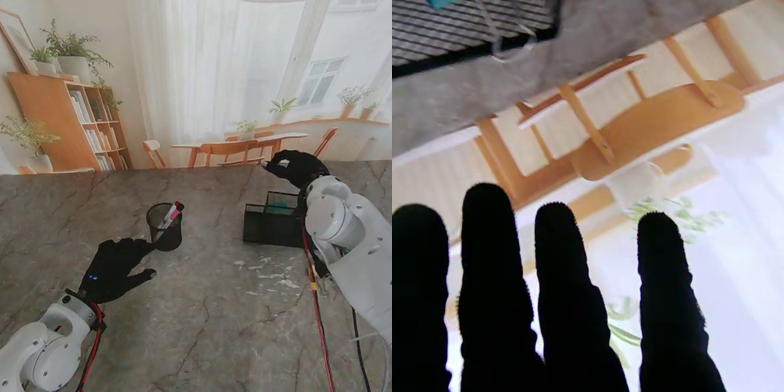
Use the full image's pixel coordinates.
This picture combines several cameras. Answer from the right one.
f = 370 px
[INFO] estimated 3D distance, the surface at column 638, row 166 to the surface at column 631, row 100: 3.0 in
[INFO] depth of the surface at column 631, row 100: 14.9 in
[INFO] depth order the surface at column 428, row 60 vs the surface at column 638, row 166 - farther: the surface at column 638, row 166
[INFO] the surface at column 628, row 232 z distance from camera: 12.9 in
[INFO] real distance the surface at column 428, row 60 to the surface at column 691, row 57: 12.0 in
[INFO] camera depth of the surface at column 602, row 256: 12.8 in
[INFO] camera range to the surface at column 691, row 57: 15.3 in
[INFO] distance between the surface at column 677, row 110 and the surface at column 602, row 256: 6.4 in
